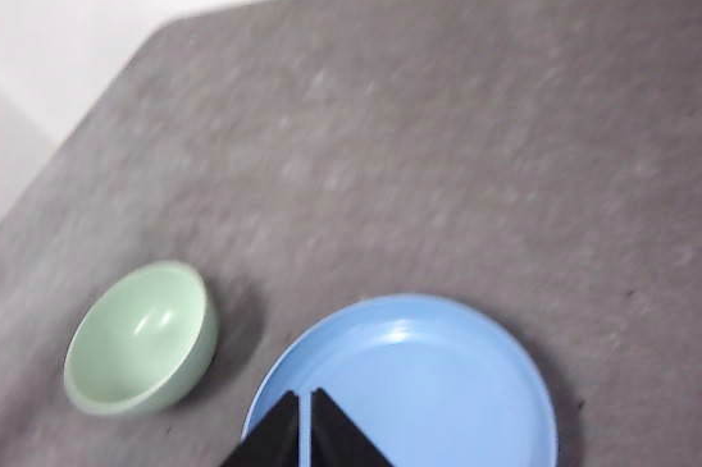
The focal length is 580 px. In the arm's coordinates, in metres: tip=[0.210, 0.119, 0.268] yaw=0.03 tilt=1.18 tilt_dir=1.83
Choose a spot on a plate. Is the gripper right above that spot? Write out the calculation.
Plate: at (420, 413)
Going straight down, the gripper lands: below the picture
Error right in the picture ≈ -0.040 m
Error up in the picture ≈ 0.125 m
Picture right, in the arm's axes = (cos(yaw), sin(yaw)) = (cos(0.03), sin(0.03)) = (1.000, 0.030)
Picture up, in the arm's axes = (-sin(yaw), cos(yaw)) = (-0.030, 1.000)
Move = error right · picture right + error up · picture up = -0.040 · (1.000, 0.030) + 0.125 · (-0.030, 1.000) = (-0.044, 0.124) m
Target = tip + move = (0.210, 0.119) + (-0.044, 0.124) = (0.166, 0.243) m
Length of the move = √((-0.044)² + 0.124²) = 0.132 m
Lined up (within 0.02 m)? 0.132 ≥ 0.02, so no
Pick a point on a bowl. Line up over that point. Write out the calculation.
Bowl: at (141, 337)
Going straight down, the gripper lands: below the picture
Error right in the picture ≈ -0.283 m
Error up in the picture ≈ 0.258 m
Picture right, in the arm's axes = (cos(yaw), sin(yaw)) = (cos(0.03), sin(0.03)) = (1.000, 0.030)
Picture up, in the arm's axes = (-sin(yaw), cos(yaw)) = (-0.030, 1.000)
Move = error right · picture right + error up · picture up = -0.283 · (1.000, 0.030) + 0.258 · (-0.030, 1.000) = (-0.291, 0.250) m
Target = tip + move = (0.210, 0.119) + (-0.291, 0.250) = (-0.081, 0.369) m
Length of the move = √((-0.291)² + 0.250²) = 0.384 m
Lined up already (within 0.02 m)? 0.384 ≥ 0.02, so no
